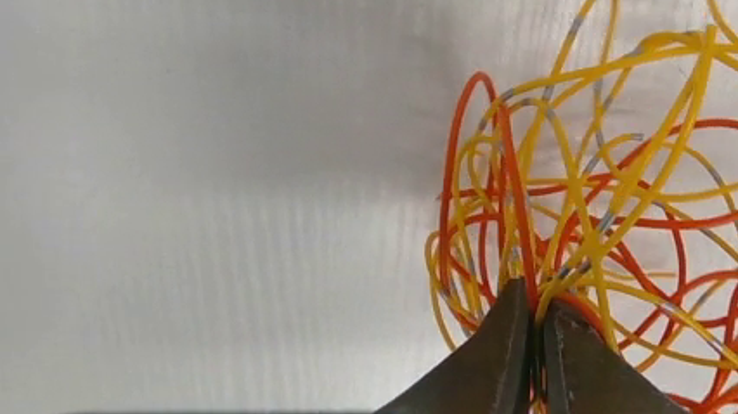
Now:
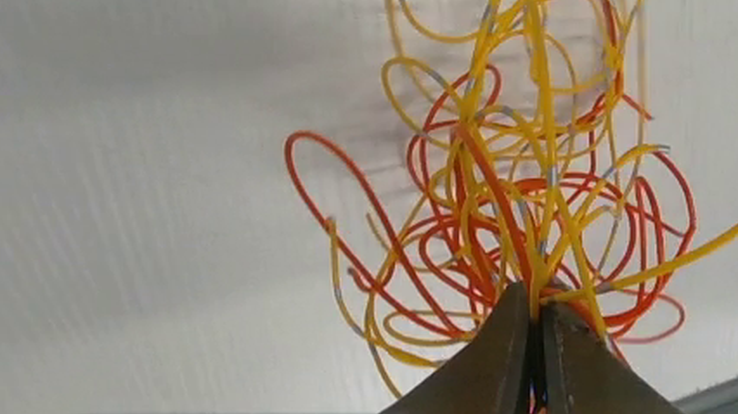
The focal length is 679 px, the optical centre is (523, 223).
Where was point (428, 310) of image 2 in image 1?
out of view
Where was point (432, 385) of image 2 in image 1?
on the gripper
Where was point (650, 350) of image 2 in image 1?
out of view
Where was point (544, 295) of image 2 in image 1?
on the gripper
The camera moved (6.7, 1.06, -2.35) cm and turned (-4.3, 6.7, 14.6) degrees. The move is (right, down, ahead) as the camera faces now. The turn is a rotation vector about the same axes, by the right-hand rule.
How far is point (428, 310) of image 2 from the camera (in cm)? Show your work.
Same point in image 1: out of view, so can't triangulate
Depth by eye ≈ 26.5 cm
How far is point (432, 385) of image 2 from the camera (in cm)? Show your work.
Same point in image 1: it moves with the camera, so can't triangulate
Depth by eye ≈ 8.9 cm
